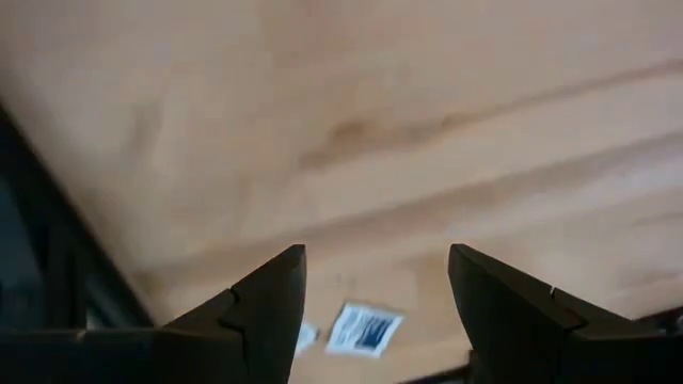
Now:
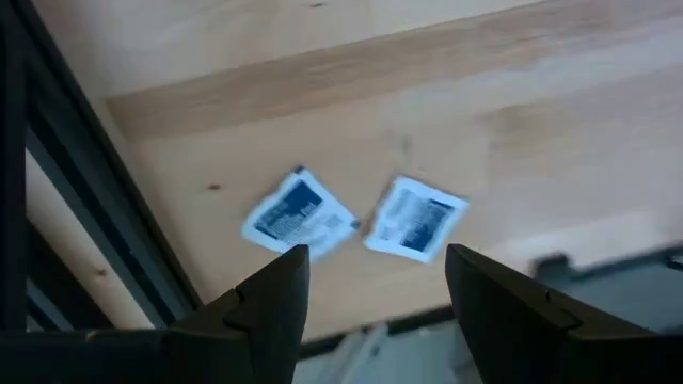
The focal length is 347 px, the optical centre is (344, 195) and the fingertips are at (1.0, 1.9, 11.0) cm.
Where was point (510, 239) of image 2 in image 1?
[442, 337]
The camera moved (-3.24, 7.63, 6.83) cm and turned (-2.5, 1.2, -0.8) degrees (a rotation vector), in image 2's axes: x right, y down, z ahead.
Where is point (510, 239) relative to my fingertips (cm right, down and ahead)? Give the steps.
Same point in image 1: (442, 337)
Lens distortion: small
Corrected for the turn = (442, 337) rotated by (2.5, -1.2, 0.8) degrees = (431, 320)
Parallax in y = 320 − 239 = 81 px
Pixels from centre = 320 − 195 = 125 px
Depth = (focal length × move down − pixels from centre × move ahead) / parallax = (347 × 7.63 − 125 × 6.83) / 81 = (2647.61 − 853.75) / 81 = 1793.86 / 81 = 22.1 cm
Right of the camera = (x − centre x) × depth / focal length = (510 − 344) × 22.1 / 347 = 10.6 cm
Down from the camera = (y − centre y) × depth / focal length = (239 − 195) × 22.1 / 347 = 2.8 cm
From the fingertips = (right, down, depth) − fingertips = (10.6, 2.8, 22.1) − (1.0, 1.9, 11.0) = (9.6, 0.9, 11.1) cm
Between the fingers? no
